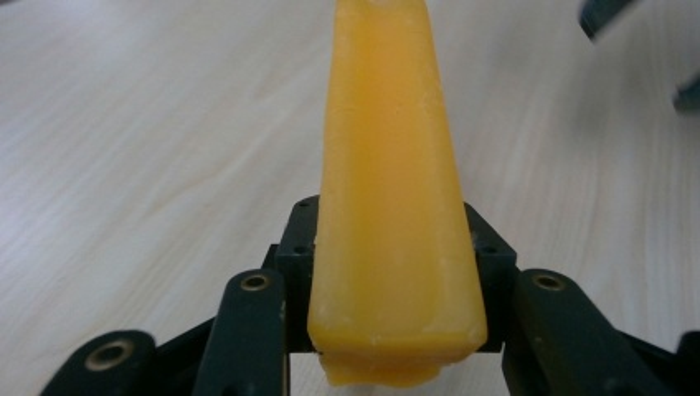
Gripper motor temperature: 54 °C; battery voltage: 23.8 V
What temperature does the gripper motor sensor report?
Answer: The gripper motor temperature is 54 °C.
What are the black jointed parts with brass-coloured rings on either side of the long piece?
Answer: Gripper fingers
How far apart, point to point, are pixel [618, 108] and the block @ [392, 183]? Report lengths in mm. No need to be exact. Reply in plain English.
Answer: My estimate is 188mm.
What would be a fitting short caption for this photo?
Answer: Yellow-orange block held in a gripper
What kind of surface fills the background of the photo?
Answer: Pale wood-grain surface
